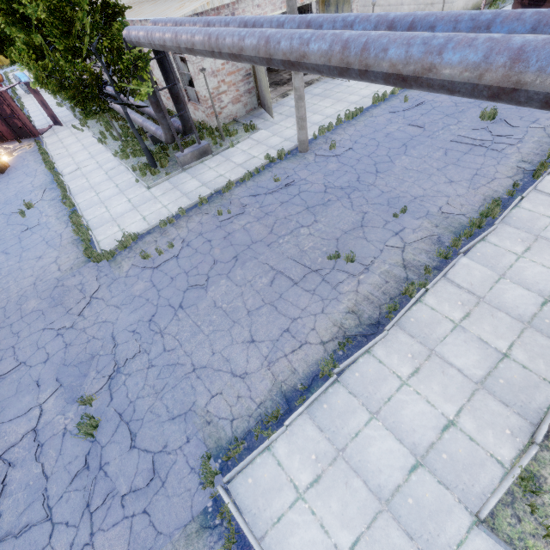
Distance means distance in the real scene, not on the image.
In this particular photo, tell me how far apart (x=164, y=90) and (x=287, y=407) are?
2198 cm

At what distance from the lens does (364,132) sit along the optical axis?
43.3ft

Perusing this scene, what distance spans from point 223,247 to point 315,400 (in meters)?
5.85

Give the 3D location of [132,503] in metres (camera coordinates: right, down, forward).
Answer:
(-2.74, 4.40, 5.30)

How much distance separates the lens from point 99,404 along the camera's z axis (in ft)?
21.9

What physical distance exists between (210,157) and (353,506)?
47.5ft

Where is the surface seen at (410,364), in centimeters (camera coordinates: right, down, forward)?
(300, 199, 609)

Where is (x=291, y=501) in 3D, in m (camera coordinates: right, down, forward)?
(0.30, 4.06, 4.93)

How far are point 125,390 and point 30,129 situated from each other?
2465 centimetres

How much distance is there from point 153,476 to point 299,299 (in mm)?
5044

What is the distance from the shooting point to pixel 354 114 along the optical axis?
14398 millimetres

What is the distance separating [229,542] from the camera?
14.9 ft

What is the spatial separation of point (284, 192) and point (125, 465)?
32.0 feet

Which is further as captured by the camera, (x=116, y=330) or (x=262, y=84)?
(x=262, y=84)

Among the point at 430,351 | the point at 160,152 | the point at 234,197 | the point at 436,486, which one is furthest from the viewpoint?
the point at 160,152

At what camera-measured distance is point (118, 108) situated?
60.6 ft

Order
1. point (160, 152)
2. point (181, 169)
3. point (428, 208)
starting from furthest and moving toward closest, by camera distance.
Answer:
point (160, 152)
point (181, 169)
point (428, 208)

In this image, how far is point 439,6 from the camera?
73.6 ft

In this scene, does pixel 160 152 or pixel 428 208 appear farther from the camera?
pixel 160 152

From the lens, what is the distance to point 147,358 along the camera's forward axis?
23.8 feet

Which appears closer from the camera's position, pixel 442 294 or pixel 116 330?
pixel 442 294

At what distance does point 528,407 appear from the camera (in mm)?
5246

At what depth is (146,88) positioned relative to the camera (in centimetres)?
1093
